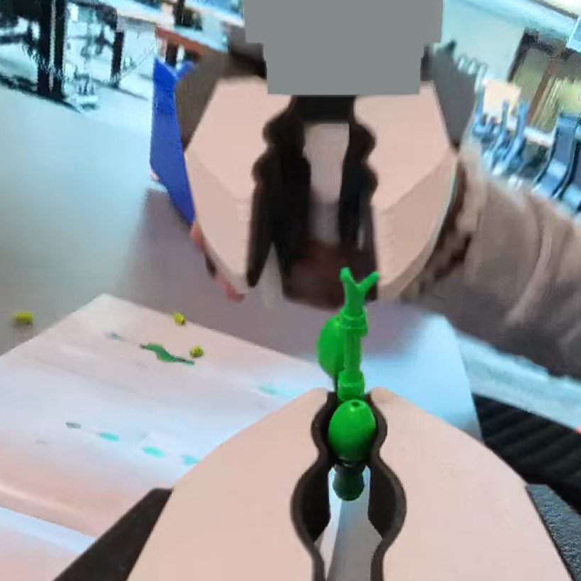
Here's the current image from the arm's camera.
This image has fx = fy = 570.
Looking through the camera, pixel (x=71, y=127) is about 791 millimetres away.
Looking through the camera, pixel (x=195, y=137) is about 184 millimetres away.
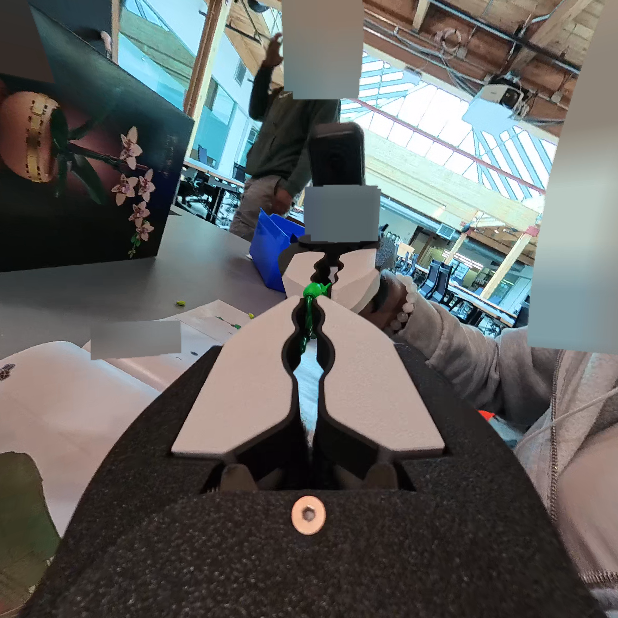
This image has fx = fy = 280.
Looking through the camera, pixel (x=8, y=260) is about 239 millimetres away.
Looking through the camera, pixel (x=250, y=375) is about 83 millimetres away.
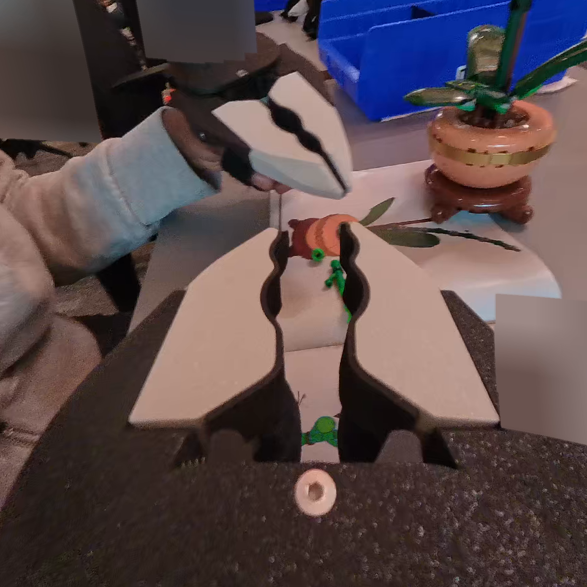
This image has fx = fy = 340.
Looking through the camera, pixel (x=102, y=239) is about 327 millimetres away.
Looking through the camera, pixel (x=283, y=421) is about 177 millimetres away.
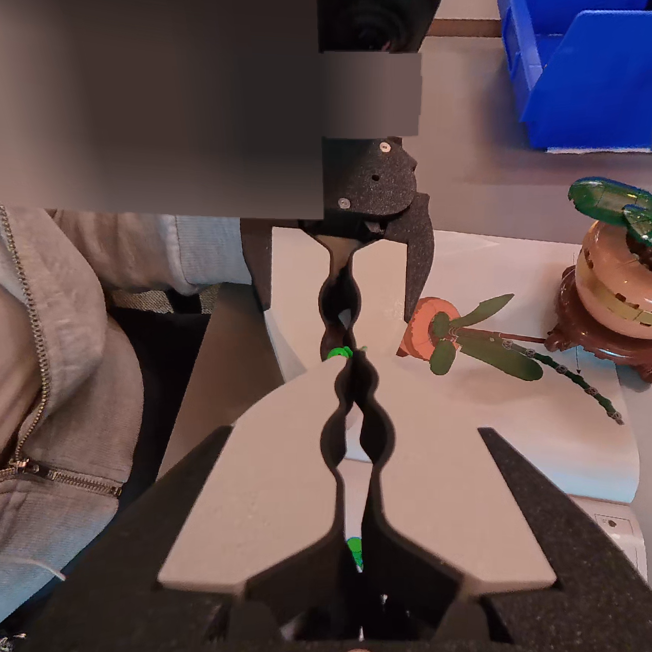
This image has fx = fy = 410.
Looking through the camera, pixel (x=634, y=356) is about 229 millimetres away.
Looking through the camera, pixel (x=609, y=325) is about 224 millimetres away.
